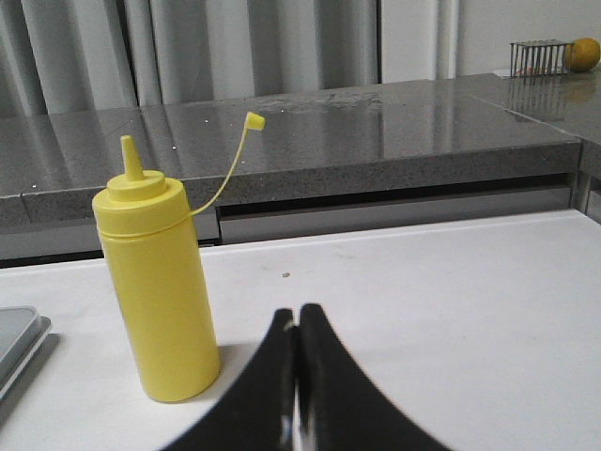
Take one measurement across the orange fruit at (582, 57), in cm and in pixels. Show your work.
True size: about 6.5 cm
Endpoints: (582, 38), (582, 70)
Size in pixels = 70 - 38 = 32 px
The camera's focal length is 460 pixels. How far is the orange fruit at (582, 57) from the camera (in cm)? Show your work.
Distance = focal length * true size / size in pixels = 460 * 6.5 / 32 = 93.4 cm
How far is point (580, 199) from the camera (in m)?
0.589
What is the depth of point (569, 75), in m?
0.974
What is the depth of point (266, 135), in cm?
73.4
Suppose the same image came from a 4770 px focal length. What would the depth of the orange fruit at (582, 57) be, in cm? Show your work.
Distance = focal length * true size / size in pixels = 4770 * 6.5 / 32 = 968.9 cm
